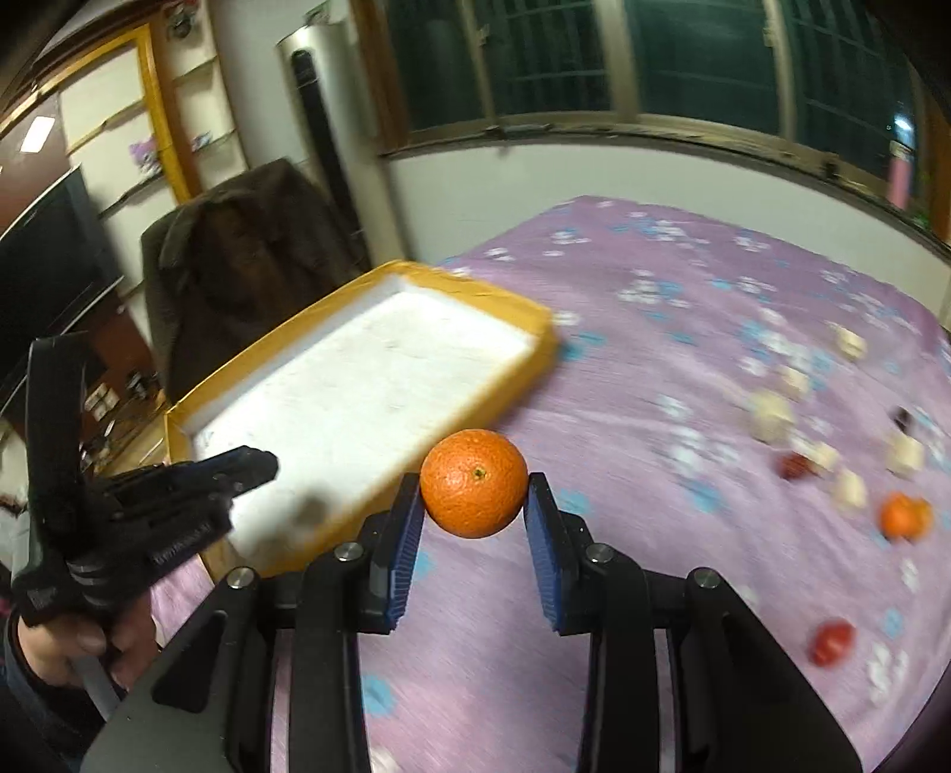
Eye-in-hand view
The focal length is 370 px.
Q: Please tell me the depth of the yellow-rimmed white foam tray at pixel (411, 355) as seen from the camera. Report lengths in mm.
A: 339mm
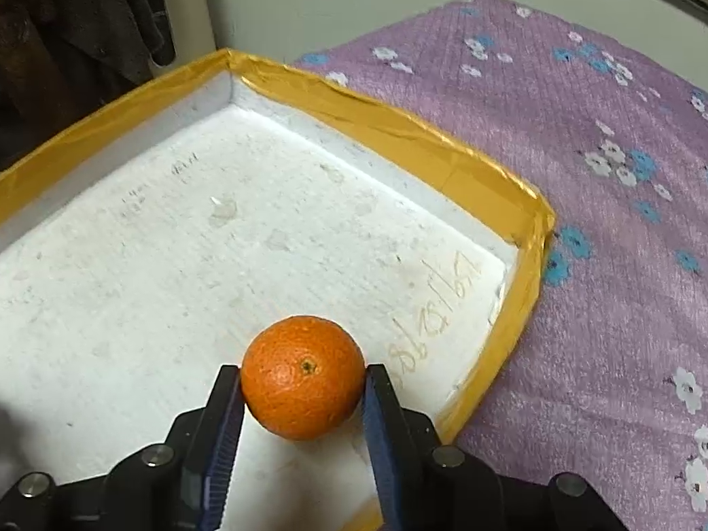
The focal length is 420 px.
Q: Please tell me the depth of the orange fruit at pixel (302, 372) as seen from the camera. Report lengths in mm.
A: 102mm
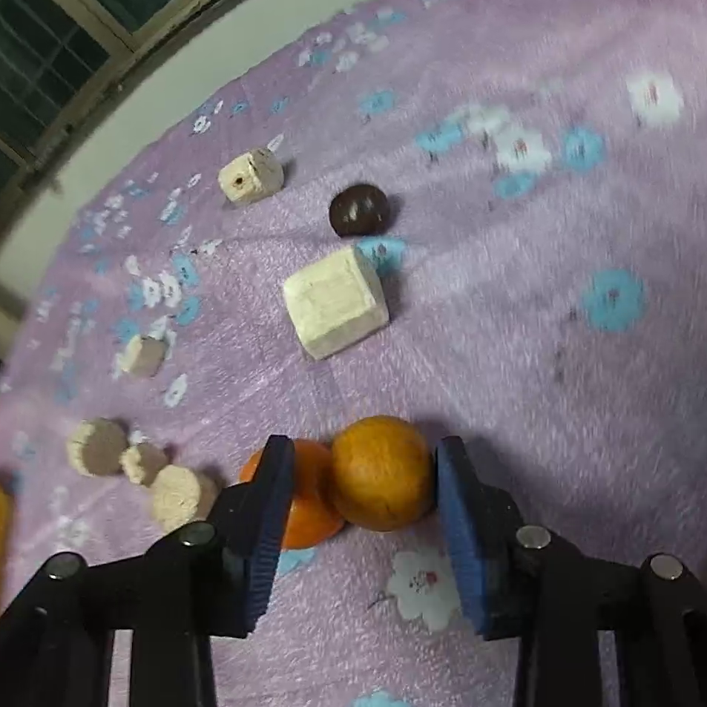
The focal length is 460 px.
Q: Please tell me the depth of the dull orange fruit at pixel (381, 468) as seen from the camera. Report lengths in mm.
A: 110mm
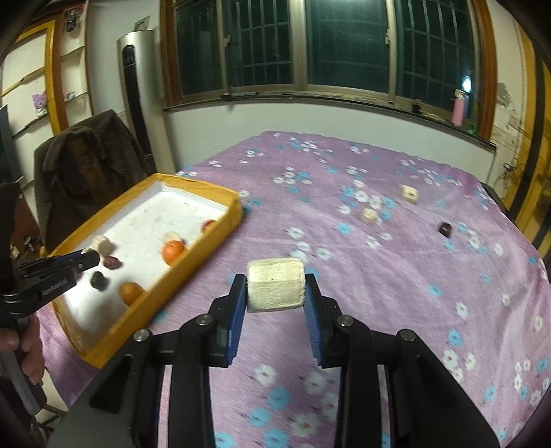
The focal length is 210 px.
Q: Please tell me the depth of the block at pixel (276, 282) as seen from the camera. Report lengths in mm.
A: 104mm
